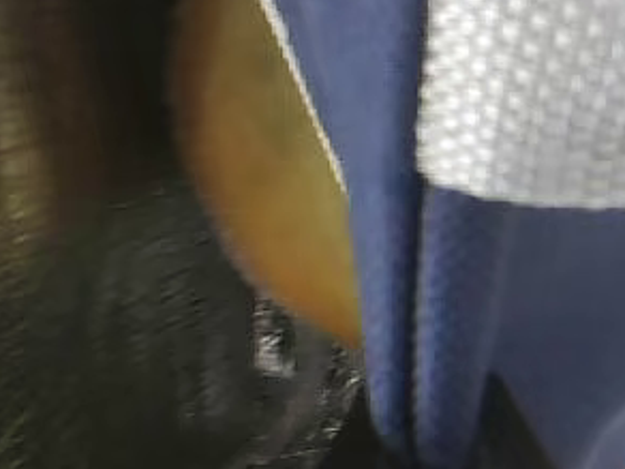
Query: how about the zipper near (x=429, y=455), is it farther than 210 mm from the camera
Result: No
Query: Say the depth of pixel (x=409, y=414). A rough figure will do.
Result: Approx. 97 mm
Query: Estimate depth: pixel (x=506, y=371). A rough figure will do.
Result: Approx. 115 mm
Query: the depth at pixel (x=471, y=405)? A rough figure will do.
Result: Approx. 97 mm
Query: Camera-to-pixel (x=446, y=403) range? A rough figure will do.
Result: Approx. 96 mm
